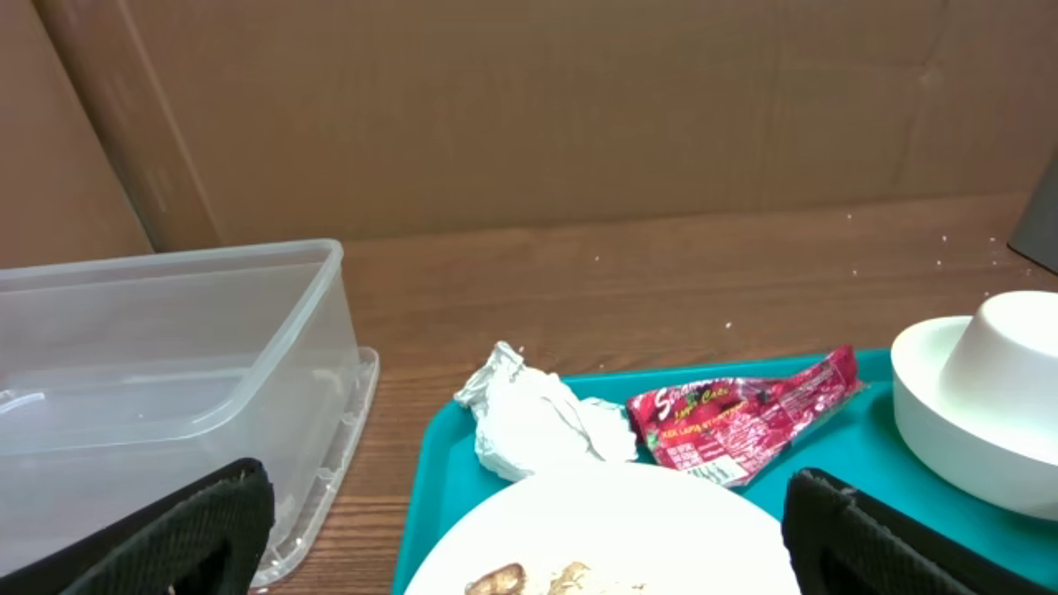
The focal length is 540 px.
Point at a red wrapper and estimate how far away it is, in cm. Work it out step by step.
Pixel: (718, 427)
Edge pixels: (649, 449), (842, 404)
Span in pixels = sqrt((842 - 649)**2 + (449 - 404)**2) = 198 px
Real span ~ 11.2 cm
Depth = focal length * real span / span in pixels = 540 * 11.2 / 198 = 30.5 cm
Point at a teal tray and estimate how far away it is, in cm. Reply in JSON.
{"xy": [853, 447], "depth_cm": 29.9}
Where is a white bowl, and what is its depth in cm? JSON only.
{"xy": [976, 364], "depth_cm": 25.4}
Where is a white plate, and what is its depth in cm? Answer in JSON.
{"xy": [633, 519], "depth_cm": 25.6}
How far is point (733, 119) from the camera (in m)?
0.548
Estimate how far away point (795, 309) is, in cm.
42.4
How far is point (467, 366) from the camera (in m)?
0.406
